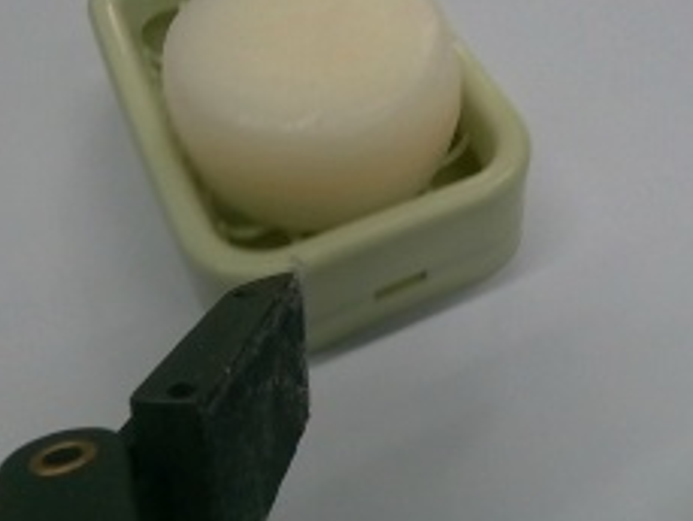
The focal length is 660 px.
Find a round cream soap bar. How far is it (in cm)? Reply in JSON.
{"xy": [313, 71], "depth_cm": 14.0}
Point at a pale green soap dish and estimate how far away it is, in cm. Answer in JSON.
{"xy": [410, 252], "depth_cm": 14.7}
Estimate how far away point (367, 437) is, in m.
0.145
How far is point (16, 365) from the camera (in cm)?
15.1
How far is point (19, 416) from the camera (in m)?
0.145
